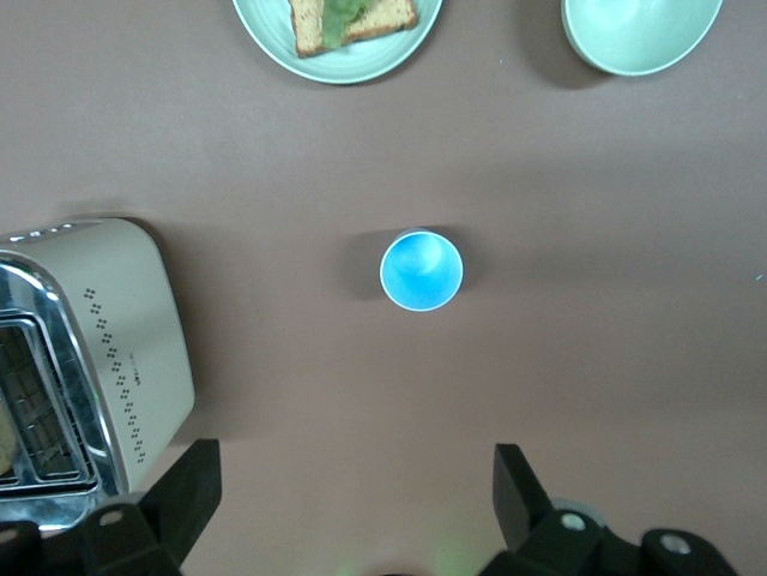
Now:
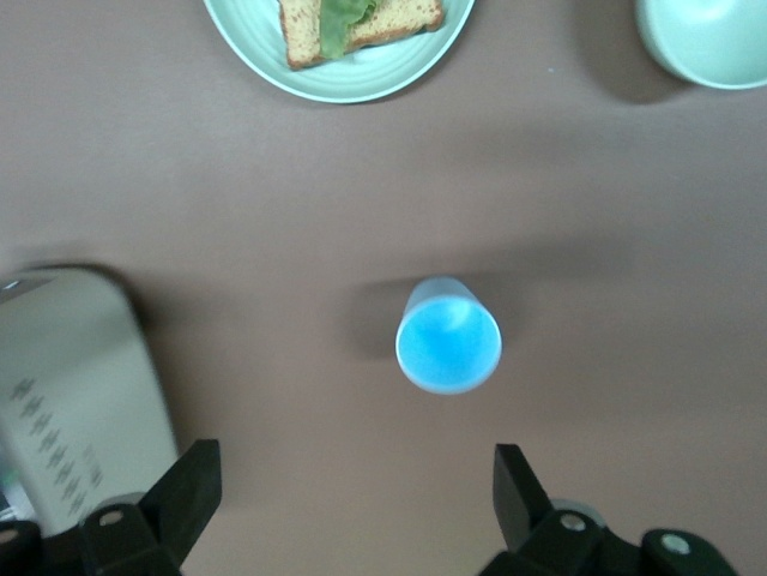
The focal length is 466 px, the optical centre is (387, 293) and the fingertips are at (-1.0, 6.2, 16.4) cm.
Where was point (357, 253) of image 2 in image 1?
[348, 207]
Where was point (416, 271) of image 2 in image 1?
[396, 223]
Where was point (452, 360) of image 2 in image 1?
[426, 290]
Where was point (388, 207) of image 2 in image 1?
[374, 169]
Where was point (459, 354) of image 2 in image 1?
[431, 286]
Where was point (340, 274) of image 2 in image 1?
[334, 224]
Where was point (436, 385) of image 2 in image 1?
[413, 306]
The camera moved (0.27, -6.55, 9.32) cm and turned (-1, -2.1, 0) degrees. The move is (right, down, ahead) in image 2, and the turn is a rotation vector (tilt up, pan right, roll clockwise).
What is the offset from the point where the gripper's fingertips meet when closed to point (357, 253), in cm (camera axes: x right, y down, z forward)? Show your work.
In image 1: (348, 207)
Lens distortion: small
Corrected for the turn = (348, 207) rotated by (1, 2.1, 0) degrees = (365, 199)
Shift in y = 199 − 253 = -54 px
Pixels from centre = 199 − 293 = -94 px
Depth = (focal length × move down − pixels from centre × move ahead) / shift = (466 × (-6.55) − (-94) × 9.32) / (-54) = (-3052.3 − (-876.08)) / (-54) = -2176.22 / (-54) = 40.3 cm
Right of the camera = (x − centre x) × depth / focal length = (357 − 387) × 40.3 / 466 = -2.6 cm
Down from the camera = (y − centre y) × depth / focal length = (253 − 293) × 40.3 / 466 = -3.5 cm
Offset = (right, down, depth) − fingertips = (-2.6, -3.5, 40.3) − (-1.0, 6.2, 16.4) = (-1.6, -9.7, 23.9) cm
Is that point where the fingertips would close? no
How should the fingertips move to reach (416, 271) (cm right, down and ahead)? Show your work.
In image 1: (396, 223)
Lens distortion: small
Corrected for the turn = (396, 223) rotated by (1, 2.1, 0) degrees = (413, 215)
Shift in y = 215 − 271 = -56 px
Pixels from centre = 215 − 293 = -78 px
Depth = (focal length × move down − pixels from centre × move ahead) / shift = (466 × (-6.55) − (-78) × 9.32) / (-56) = (-3052.3 − (-726.96)) / (-56) = -2325.34 / (-56) = 41.5 cm
Right of the camera = (x − centre x) × depth / focal length = (416 − 387) × 41.5 / 466 = 2.6 cm
Down from the camera = (y − centre y) × depth / focal length = (271 − 293) × 41.5 / 466 = -2.0 cm
Offset = (right, down, depth) − fingertips = (2.6, -2.0, 41.5) − (-1.0, 6.2, 16.4) = (3.6, -8.2, 25.1) cm
Is that point where the fingertips would close? no
